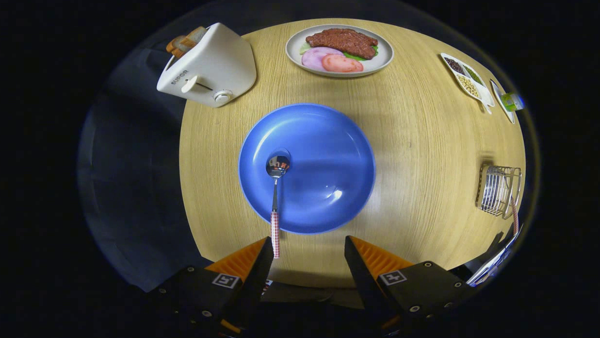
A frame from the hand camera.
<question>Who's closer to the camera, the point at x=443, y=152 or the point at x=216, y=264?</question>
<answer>point at x=216, y=264</answer>
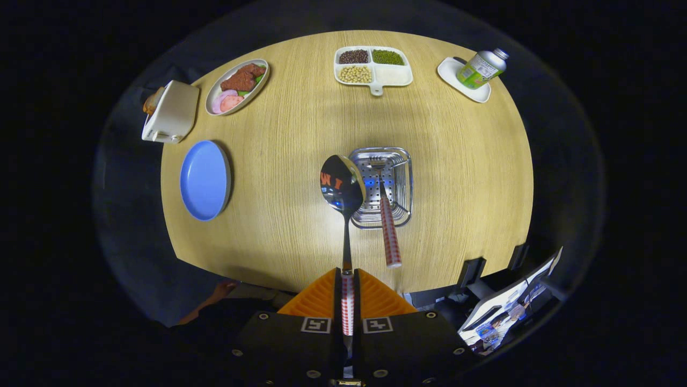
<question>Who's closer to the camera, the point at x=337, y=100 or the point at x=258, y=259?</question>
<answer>point at x=337, y=100</answer>
